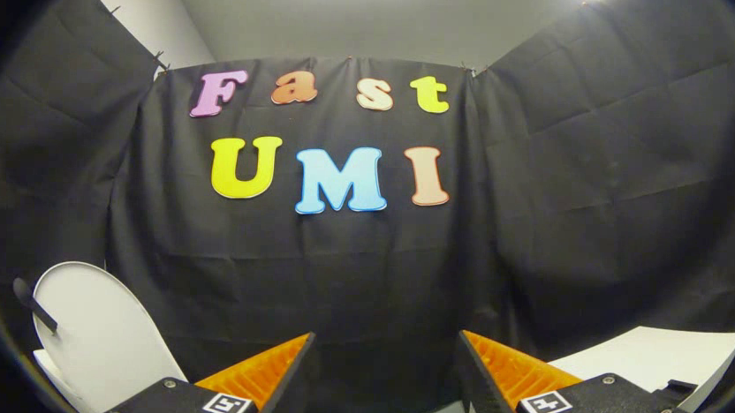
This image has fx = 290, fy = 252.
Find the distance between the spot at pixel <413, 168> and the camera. 117.1 cm
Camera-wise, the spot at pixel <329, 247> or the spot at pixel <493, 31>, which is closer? The spot at pixel <329, 247>
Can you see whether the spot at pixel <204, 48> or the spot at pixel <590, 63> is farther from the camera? The spot at pixel <204, 48>
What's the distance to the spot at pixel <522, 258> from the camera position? 90.8 cm
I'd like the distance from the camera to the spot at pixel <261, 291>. 94.9 cm
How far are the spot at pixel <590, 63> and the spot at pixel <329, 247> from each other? 130.2 cm
